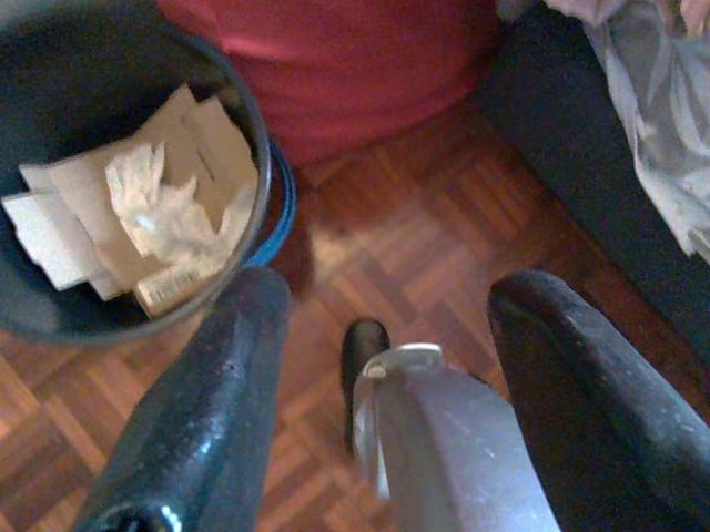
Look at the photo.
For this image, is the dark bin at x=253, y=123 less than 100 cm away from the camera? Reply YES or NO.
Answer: YES
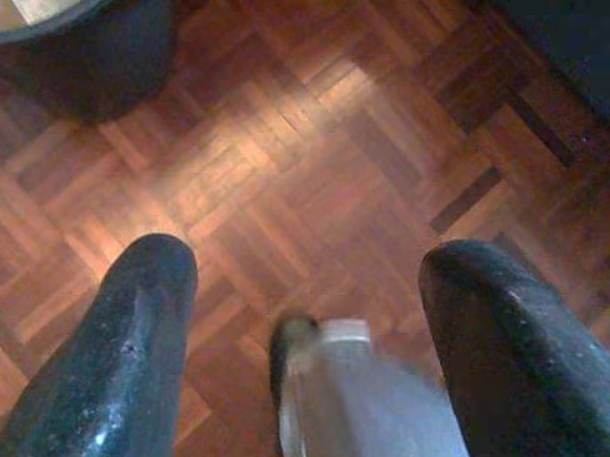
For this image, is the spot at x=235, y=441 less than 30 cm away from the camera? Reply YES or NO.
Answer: NO
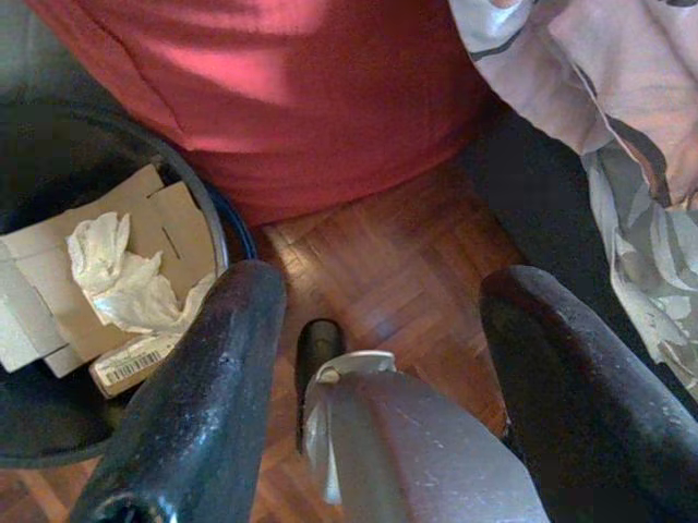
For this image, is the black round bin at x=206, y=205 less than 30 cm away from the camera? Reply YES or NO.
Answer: NO
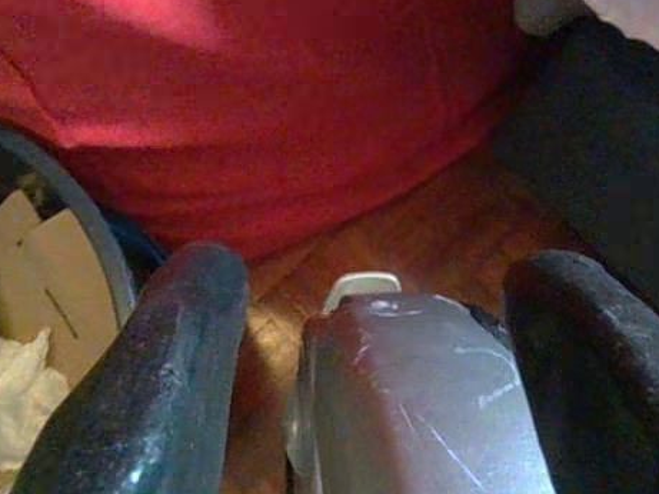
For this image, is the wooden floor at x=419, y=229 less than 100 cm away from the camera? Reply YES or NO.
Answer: YES
